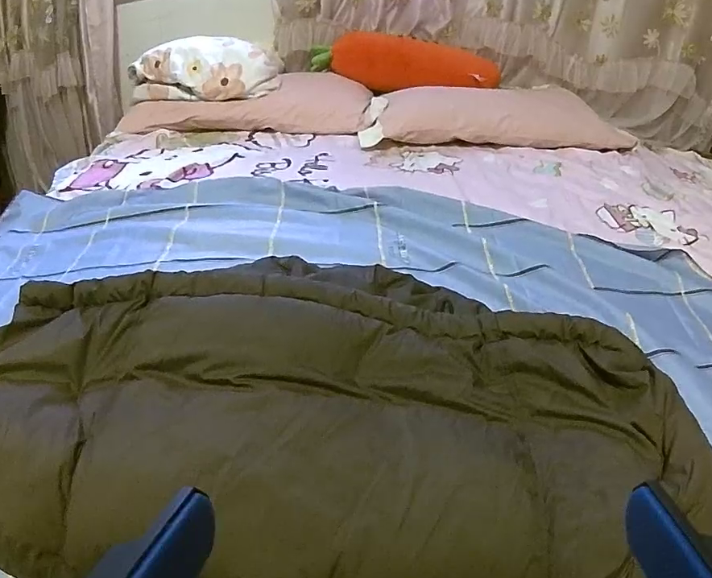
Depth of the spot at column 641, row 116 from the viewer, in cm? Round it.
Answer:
140 cm.
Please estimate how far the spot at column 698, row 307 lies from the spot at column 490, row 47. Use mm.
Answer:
1120 mm.
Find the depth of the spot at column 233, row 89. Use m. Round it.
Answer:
1.16 m.
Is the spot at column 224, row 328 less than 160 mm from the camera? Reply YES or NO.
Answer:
NO.
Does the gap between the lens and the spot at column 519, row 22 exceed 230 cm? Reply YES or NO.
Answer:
NO.
